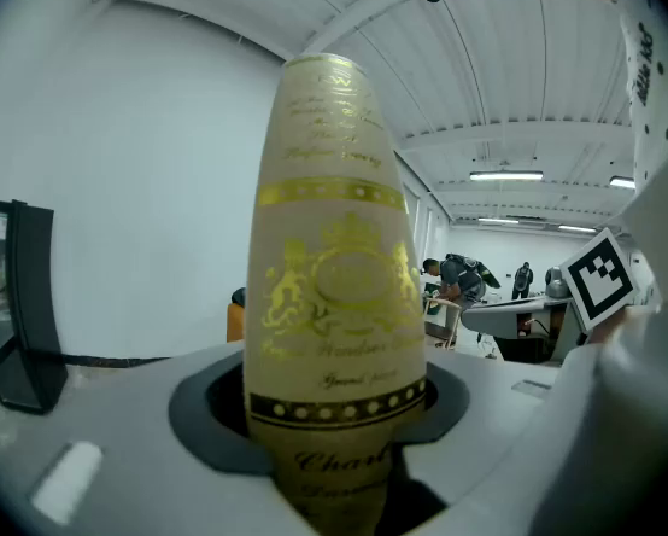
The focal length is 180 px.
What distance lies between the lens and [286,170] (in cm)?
6.4

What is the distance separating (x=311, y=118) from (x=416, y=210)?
14.253ft

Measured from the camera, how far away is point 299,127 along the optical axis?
0.066m

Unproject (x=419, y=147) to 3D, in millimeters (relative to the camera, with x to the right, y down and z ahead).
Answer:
(1257, -1694, 2163)

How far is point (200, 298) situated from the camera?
3.570 feet

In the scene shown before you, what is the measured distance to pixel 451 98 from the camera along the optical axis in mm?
1322

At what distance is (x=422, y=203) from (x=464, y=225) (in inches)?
73.74

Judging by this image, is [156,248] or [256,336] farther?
[156,248]

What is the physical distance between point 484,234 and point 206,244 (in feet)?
20.096

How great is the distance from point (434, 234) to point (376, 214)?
522.7 centimetres

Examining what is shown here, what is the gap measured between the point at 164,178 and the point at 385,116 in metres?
2.506

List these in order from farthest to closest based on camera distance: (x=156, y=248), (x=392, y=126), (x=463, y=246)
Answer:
(x=463, y=246)
(x=392, y=126)
(x=156, y=248)

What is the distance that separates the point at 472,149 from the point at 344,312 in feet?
11.321

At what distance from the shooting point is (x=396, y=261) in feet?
0.214

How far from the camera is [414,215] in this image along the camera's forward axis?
375.6 centimetres

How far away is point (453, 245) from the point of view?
4814 millimetres

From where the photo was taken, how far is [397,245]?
0.068 m

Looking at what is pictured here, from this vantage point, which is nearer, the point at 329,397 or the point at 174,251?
the point at 329,397

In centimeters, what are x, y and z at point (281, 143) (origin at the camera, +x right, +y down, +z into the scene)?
(-2.3, -5.5, 6.7)

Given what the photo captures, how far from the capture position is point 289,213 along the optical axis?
6.0 centimetres

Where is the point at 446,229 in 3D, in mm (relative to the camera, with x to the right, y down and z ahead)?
(3337, -1054, 4839)

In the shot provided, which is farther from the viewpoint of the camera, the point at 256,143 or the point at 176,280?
the point at 256,143

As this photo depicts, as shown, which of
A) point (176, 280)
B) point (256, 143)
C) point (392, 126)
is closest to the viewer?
point (176, 280)
